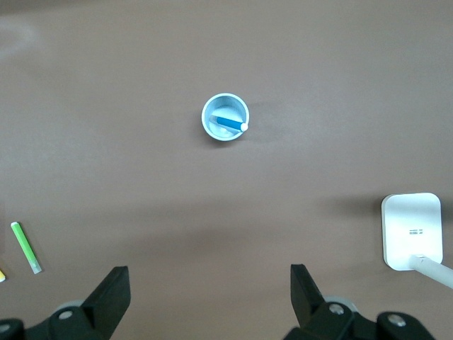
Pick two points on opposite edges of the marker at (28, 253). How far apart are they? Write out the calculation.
Actual size ~ 13.0 cm
Endpoints: (14, 222), (38, 272)
Apparent size = sqrt((38 - 14)**2 + (272 - 222)**2) = 55 px
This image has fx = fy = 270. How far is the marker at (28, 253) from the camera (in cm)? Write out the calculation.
Distance = focal length * actual size / apparent size = 270 * 13.0 / 55 = 63.8 cm
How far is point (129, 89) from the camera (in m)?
0.621
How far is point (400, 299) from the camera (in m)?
0.613
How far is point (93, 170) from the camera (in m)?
0.634
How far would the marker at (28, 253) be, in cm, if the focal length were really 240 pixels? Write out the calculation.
Distance = focal length * actual size / apparent size = 240 * 13.0 / 55 = 56.7 cm
